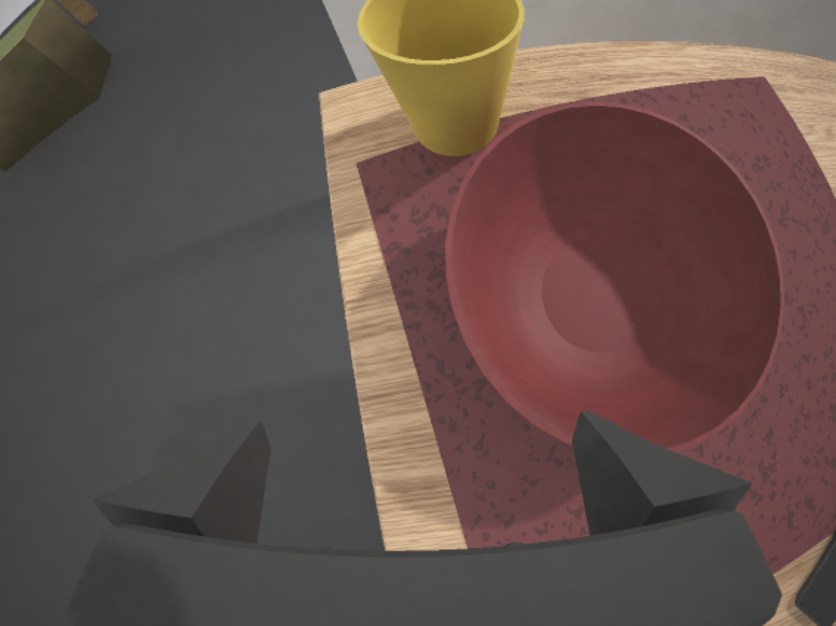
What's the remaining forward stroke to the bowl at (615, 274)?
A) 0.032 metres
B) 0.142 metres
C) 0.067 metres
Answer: B
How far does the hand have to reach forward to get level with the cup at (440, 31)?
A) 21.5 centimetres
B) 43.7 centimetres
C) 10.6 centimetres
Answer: A
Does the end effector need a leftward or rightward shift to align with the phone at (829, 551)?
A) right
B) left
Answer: A
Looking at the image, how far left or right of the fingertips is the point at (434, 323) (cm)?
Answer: Right by 1.2 centimetres.
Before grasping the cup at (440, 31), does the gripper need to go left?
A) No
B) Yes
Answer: A
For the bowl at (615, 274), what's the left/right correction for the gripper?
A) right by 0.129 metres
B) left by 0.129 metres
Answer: A
